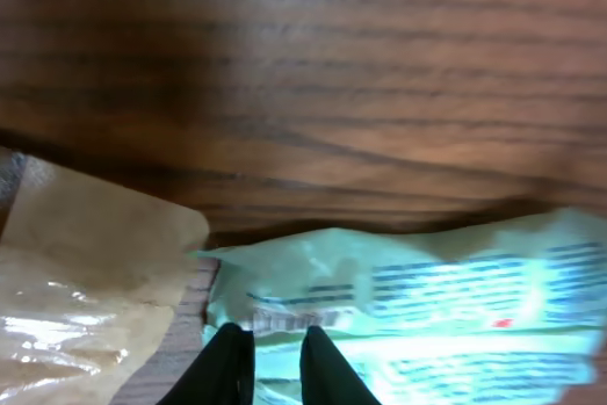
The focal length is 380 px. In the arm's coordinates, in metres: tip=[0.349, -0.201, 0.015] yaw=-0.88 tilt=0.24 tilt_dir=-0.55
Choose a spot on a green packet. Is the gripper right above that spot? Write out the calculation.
Green packet: pixel (530, 274)
Going straight down, the gripper lands at: (264, 329)
Error right in the picture: about 0.073 m
Error up in the picture: about 0.013 m
Picture right, in the arm's axes = (cos(yaw), sin(yaw)) = (cos(-0.88), sin(-0.88)) = (0.637, -0.771)
Picture up, in the arm's axes = (-sin(yaw), cos(yaw)) = (0.771, 0.637)
Move = error right * picture right + error up * picture up = 0.073 * (0.637, -0.771) + 0.013 * (0.771, 0.637) = (0.057, -0.048) m
Goal = tip + move = (0.349, -0.201) + (0.057, -0.048) = (0.406, -0.249) m
Distance to move = sqrt(0.057^2 + (-0.048)^2) = 0.075 m
Lined up (within 0.02 m)? 0.075 >= 0.02, so no
